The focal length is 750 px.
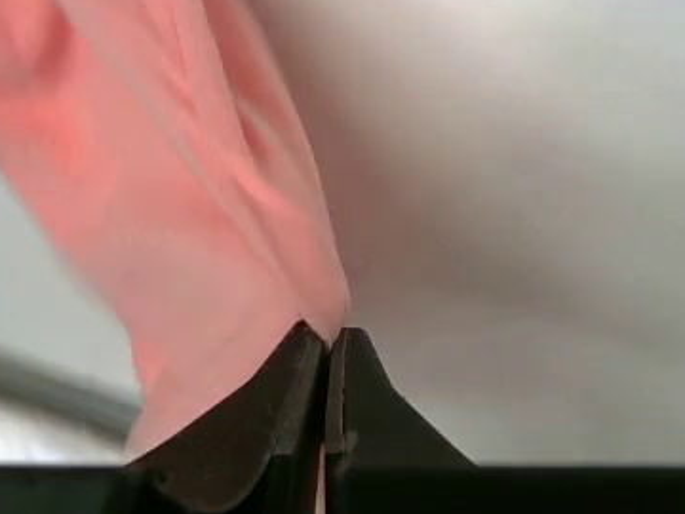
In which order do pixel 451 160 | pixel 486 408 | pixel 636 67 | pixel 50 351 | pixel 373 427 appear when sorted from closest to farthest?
pixel 373 427
pixel 636 67
pixel 451 160
pixel 486 408
pixel 50 351

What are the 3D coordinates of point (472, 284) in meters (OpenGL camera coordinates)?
(0.052, -0.011, -0.299)

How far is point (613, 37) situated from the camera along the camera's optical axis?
248 mm

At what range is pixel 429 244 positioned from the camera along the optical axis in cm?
29.9

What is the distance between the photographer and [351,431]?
0.091 metres

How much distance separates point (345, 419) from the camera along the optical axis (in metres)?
0.095

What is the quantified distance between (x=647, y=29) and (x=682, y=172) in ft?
0.166

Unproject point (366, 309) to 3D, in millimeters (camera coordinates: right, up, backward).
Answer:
(10, -23, -321)

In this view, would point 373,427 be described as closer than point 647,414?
Yes

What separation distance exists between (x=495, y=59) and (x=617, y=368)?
0.130m

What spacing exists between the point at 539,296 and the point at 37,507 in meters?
0.274

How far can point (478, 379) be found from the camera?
1.036 ft

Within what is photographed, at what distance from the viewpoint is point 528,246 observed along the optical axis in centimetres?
28.6

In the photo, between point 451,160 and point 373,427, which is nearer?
point 373,427

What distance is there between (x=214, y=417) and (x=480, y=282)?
0.215 m

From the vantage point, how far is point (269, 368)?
0.117 meters

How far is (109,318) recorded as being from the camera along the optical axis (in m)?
0.372

